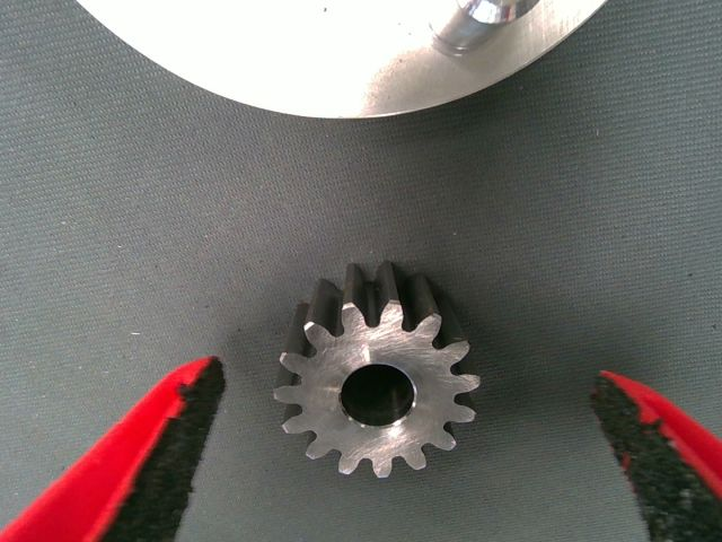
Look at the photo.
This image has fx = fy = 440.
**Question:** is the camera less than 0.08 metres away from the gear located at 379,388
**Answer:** nope

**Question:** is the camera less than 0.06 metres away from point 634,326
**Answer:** nope

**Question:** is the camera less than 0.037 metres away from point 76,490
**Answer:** nope

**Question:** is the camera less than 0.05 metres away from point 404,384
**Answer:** nope

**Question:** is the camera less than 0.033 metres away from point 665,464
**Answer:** nope

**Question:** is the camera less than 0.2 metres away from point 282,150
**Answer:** yep

